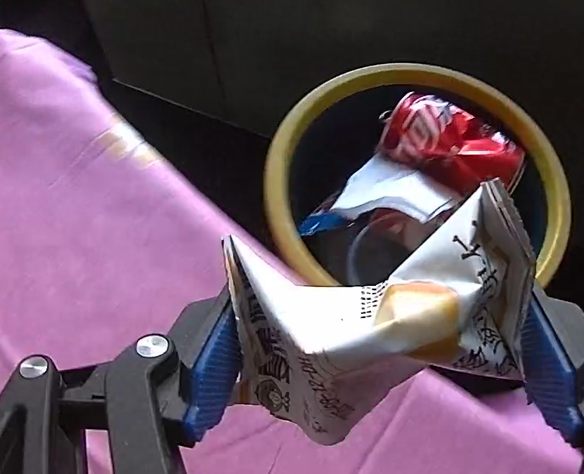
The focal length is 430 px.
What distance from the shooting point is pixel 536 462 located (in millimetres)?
179

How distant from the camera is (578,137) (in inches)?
22.65

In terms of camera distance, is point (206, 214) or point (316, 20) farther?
point (316, 20)

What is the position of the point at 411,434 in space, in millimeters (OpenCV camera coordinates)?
(53, 100, 194)

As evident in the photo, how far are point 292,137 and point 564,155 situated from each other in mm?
558

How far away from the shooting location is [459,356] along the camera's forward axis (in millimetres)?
85

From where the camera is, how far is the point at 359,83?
339 millimetres

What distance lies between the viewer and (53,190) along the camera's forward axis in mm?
255

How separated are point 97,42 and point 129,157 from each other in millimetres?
1039

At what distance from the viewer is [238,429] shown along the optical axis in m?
0.200

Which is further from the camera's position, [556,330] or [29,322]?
[29,322]

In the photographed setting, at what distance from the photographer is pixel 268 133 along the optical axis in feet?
3.248

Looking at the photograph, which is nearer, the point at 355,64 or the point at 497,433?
the point at 497,433

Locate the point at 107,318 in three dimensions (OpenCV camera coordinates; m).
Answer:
(-0.103, 0.048, 0.223)

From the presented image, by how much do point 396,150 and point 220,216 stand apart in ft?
0.510

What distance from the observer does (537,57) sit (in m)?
0.485

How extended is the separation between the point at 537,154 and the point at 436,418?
0.767 feet

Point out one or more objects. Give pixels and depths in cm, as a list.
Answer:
- yellow-rimmed round bin (554, 180): 29.3 cm
- crumpled white printed snack wrapper (378, 320): 8.7 cm
